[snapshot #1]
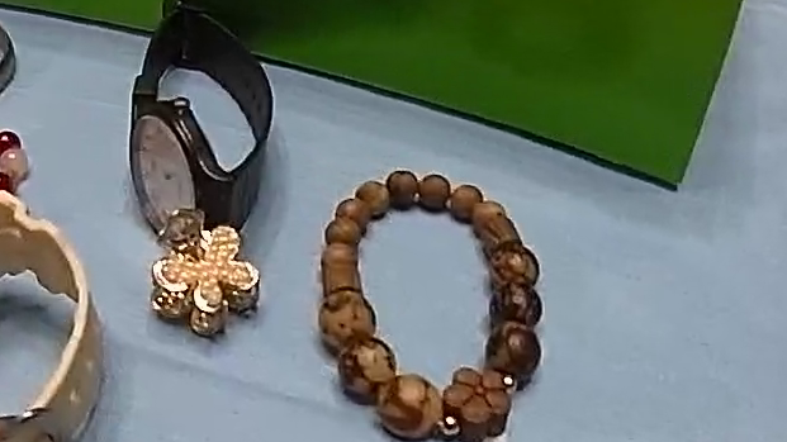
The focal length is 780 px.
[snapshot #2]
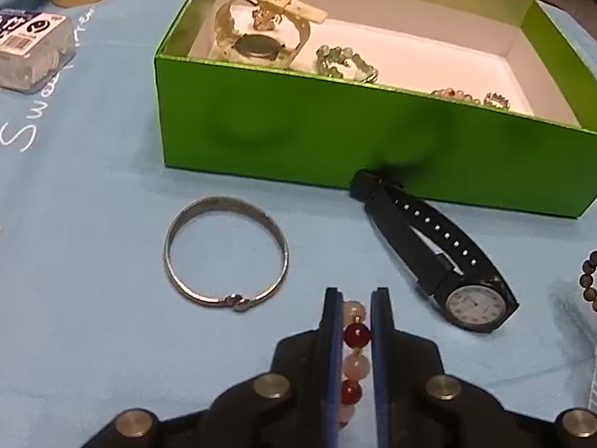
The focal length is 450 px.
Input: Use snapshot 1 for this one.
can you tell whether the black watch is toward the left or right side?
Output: Left
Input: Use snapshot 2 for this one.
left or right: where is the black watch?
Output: Right
